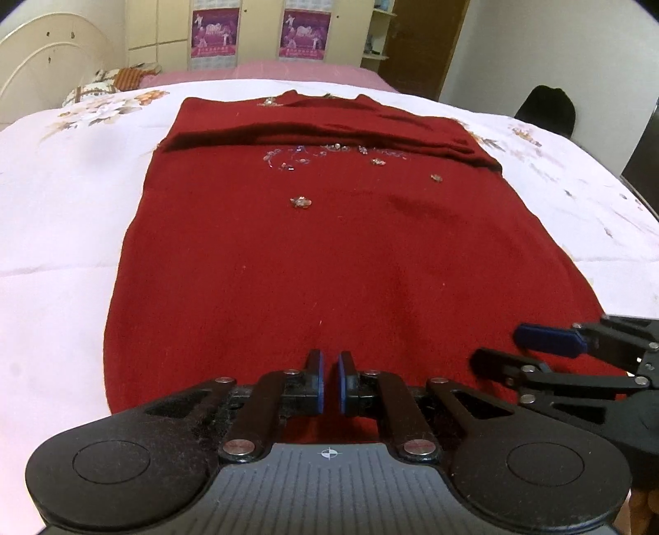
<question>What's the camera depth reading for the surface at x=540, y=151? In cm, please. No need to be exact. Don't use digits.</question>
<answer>fifty-four centimetres</answer>
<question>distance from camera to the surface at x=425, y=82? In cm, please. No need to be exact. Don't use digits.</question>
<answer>two hundred eighty-six centimetres</answer>
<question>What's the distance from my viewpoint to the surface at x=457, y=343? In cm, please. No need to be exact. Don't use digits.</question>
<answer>eighteen centimetres</answer>
